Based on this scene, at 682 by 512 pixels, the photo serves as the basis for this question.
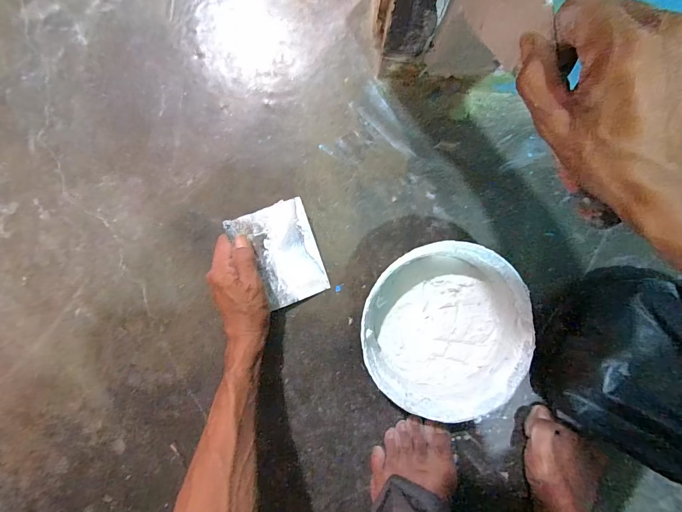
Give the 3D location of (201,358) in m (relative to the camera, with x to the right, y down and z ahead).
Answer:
(-0.175, 0.128, 0.456)

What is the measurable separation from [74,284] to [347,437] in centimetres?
39.7

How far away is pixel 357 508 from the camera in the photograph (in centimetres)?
46.3

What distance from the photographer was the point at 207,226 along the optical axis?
1.479ft

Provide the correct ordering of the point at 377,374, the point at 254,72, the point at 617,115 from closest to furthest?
the point at 617,115 < the point at 377,374 < the point at 254,72

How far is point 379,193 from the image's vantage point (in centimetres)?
45.0

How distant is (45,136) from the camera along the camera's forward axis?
44.6 centimetres

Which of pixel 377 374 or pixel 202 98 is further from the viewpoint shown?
pixel 202 98

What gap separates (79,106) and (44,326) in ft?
0.928

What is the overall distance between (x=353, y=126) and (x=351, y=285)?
7.74 inches

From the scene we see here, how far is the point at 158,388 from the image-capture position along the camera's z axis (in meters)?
0.463

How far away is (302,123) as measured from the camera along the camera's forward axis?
1.461 feet

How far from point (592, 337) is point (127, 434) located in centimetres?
58.3

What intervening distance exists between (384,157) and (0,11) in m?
0.503

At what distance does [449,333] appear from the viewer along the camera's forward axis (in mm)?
448

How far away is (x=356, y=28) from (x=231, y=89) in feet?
0.552

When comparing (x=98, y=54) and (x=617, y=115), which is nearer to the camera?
(x=617, y=115)

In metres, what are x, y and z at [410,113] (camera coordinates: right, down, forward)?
(0.086, -0.176, 0.448)

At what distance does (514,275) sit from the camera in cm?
39.1

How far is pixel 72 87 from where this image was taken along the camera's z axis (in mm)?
445

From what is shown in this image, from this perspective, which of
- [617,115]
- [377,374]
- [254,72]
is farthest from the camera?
[254,72]

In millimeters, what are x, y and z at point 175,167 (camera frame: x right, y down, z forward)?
(-206, -110, 451)

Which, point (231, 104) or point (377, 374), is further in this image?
point (231, 104)
